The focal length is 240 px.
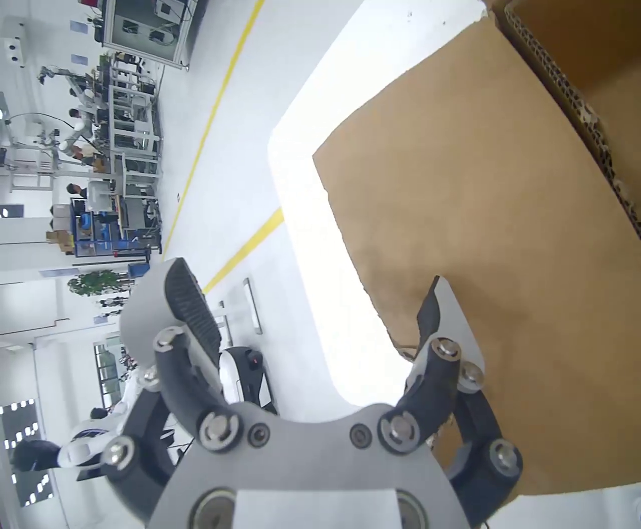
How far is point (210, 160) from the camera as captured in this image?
7.907ft

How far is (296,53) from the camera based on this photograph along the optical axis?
1.34 m

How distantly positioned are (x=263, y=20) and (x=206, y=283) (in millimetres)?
2461

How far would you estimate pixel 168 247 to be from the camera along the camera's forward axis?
4232 mm

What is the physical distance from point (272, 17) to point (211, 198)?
1585 millimetres

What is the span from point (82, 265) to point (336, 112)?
666.9 centimetres

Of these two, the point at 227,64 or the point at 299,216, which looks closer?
the point at 299,216

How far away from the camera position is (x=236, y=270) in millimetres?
2173

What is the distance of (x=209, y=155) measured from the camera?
243.7 cm

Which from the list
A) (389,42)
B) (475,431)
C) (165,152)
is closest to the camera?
(475,431)

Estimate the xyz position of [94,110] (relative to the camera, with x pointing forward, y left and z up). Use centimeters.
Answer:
(349.5, 347.3, 248.9)

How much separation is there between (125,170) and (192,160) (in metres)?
2.11

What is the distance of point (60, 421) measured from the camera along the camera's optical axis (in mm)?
4230

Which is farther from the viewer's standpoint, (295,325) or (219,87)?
(219,87)

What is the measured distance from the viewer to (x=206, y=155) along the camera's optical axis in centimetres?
249.7

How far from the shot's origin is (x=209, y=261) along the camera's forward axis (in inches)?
105.37

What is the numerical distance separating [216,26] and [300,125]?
2706mm

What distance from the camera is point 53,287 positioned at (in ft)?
15.94

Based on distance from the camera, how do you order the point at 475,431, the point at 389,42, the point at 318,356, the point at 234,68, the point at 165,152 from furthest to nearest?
the point at 165,152 → the point at 234,68 → the point at 318,356 → the point at 389,42 → the point at 475,431

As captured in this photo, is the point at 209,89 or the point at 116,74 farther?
the point at 116,74

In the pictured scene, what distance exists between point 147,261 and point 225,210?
4520 mm

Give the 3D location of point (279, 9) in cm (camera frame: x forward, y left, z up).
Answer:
(141.2, 21.3, 164.2)

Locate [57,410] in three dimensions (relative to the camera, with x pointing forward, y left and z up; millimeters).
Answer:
(4305, 5122, -2858)
